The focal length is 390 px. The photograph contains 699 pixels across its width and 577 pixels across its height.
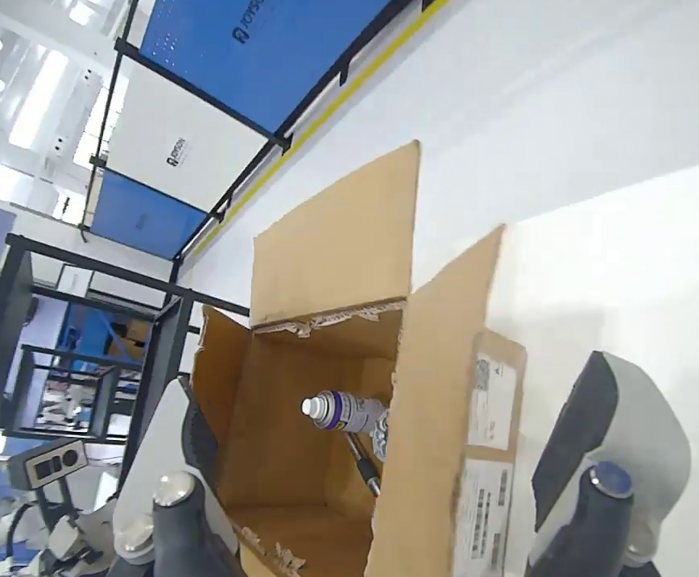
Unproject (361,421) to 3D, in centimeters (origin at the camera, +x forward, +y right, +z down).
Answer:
(44.5, 1.4, 15.6)

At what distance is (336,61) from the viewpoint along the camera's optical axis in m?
2.571

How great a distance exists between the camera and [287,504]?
48.9 centimetres

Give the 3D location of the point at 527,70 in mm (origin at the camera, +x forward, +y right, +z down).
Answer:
(1365, 623, -771)

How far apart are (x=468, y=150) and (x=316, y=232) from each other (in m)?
1.259

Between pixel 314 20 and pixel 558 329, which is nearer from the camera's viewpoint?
pixel 558 329

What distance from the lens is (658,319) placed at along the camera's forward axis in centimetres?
26.5

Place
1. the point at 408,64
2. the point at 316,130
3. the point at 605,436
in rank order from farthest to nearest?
the point at 316,130 → the point at 408,64 → the point at 605,436

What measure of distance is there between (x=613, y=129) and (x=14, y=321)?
152.7cm

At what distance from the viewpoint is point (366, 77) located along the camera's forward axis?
2417 millimetres

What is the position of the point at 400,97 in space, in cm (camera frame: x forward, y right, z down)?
(201.3, 25.6, -93.8)

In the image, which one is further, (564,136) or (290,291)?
(564,136)

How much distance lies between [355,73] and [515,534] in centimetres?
273.9

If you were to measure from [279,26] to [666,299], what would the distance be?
269.4cm

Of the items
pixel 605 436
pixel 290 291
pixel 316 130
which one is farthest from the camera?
pixel 316 130

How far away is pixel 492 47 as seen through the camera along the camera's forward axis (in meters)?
1.562

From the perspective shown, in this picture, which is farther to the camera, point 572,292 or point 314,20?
point 314,20

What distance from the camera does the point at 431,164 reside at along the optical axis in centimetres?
162.6

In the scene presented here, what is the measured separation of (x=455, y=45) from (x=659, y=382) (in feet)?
6.318

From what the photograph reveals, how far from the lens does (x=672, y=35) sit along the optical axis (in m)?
0.947

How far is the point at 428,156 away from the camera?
166.1cm

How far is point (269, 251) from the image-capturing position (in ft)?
1.634

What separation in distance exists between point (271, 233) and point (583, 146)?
100.1 cm
